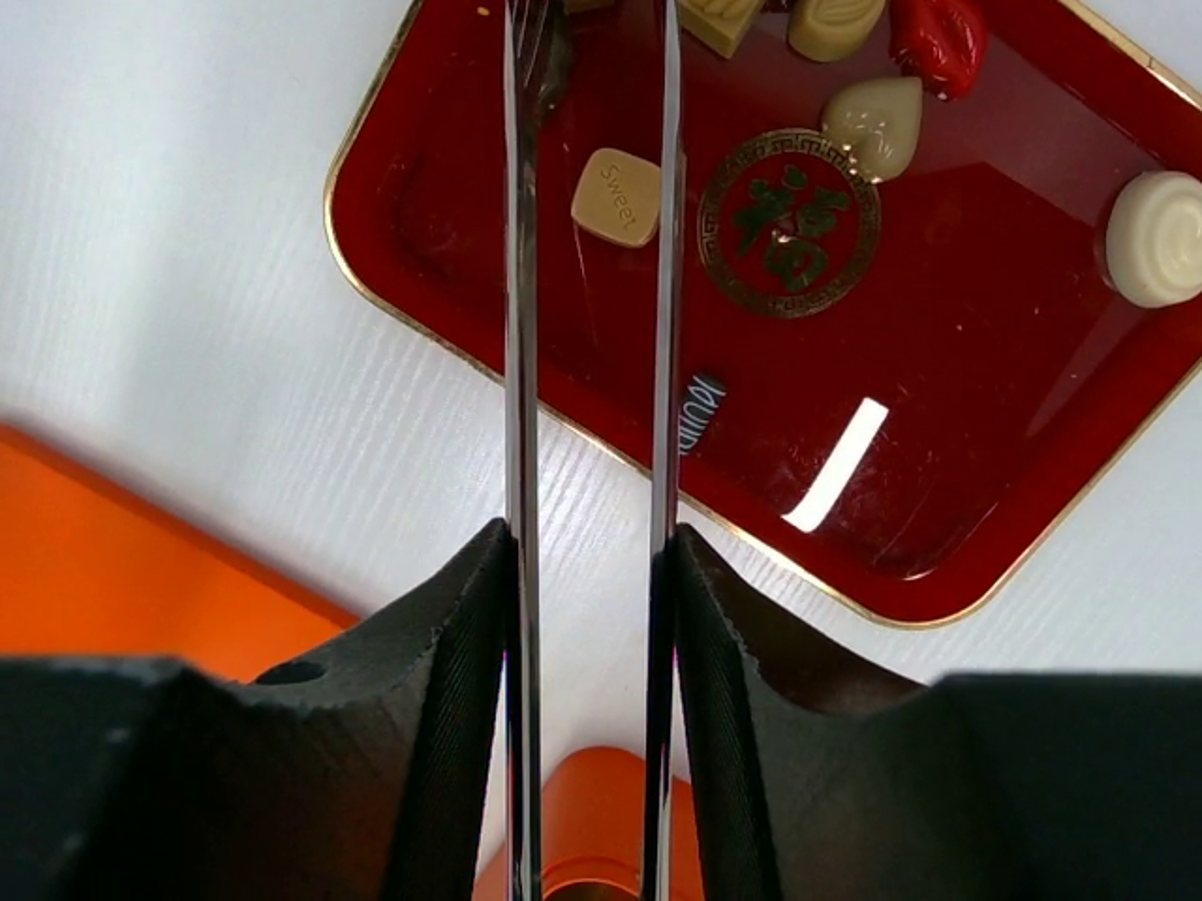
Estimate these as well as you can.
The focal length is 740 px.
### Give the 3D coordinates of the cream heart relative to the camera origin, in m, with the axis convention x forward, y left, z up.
[0.205, -0.078, 0.092]

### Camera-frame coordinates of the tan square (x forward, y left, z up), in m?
[0.212, -0.004, 0.073]

